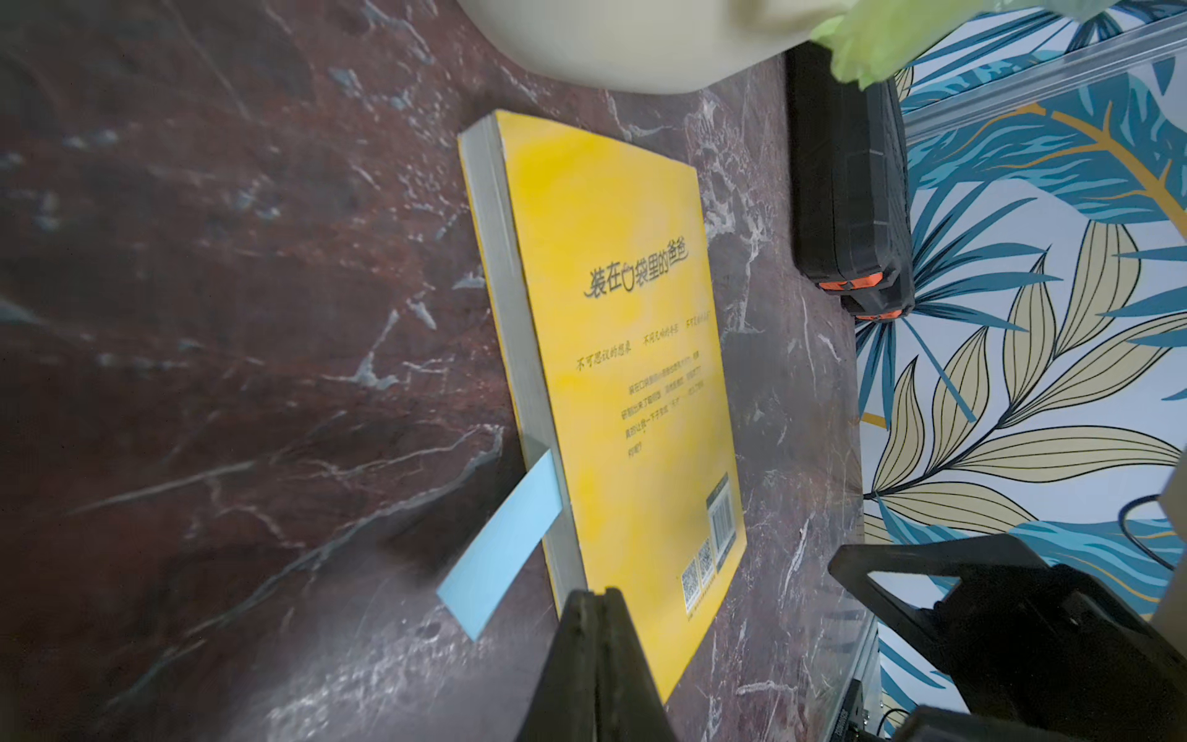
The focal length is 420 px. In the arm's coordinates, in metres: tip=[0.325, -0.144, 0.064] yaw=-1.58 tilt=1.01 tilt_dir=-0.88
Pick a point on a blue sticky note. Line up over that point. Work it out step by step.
Blue sticky note: pixel (472, 591)
Going straight down, the gripper lands at: (491, 568)
Error right in the picture ≈ -0.007 m
Error up in the picture ≈ -0.004 m
Picture right, in the arm's axes = (cos(yaw), sin(yaw)) = (cos(-1.58), sin(-1.58)) = (-0.009, -1.000)
Picture up, in the arm's axes = (-sin(yaw), cos(yaw)) = (1.000, -0.009)
Move = error right · picture right + error up · picture up = -0.007 · (-0.009, -1.000) + (-0.004) · (1.000, -0.009) = (-0.004, 0.007) m
New position = tip + move = (0.325, -0.144) + (-0.004, 0.007) = (0.321, -0.137) m
Distance to move = √((-0.004)² + 0.007²) = 0.008 m
Already lined up (within 0.02 m)? 0.008 < 0.02, so yes
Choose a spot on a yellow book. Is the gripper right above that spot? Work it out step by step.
Yellow book: pixel (587, 209)
Going straight down, the gripper lands at: (491, 568)
Error right in the picture ≈ 0.031 m
Error up in the picture ≈ 0.109 m
Picture right, in the arm's axes = (cos(yaw), sin(yaw)) = (cos(-1.58), sin(-1.58)) = (-0.009, -1.000)
Picture up, in the arm's axes = (-sin(yaw), cos(yaw)) = (1.000, -0.009)
Move = error right · picture right + error up · picture up = 0.031 · (-0.009, -1.000) + 0.109 · (1.000, -0.009) = (0.109, -0.032) m
New position = tip + move = (0.325, -0.144) + (0.109, -0.032) = (0.434, -0.176) m
Distance to move = √(0.109² + (-0.032)²) = 0.114 m
Lined up (within 0.02 m)? 0.114 ≥ 0.02, so no
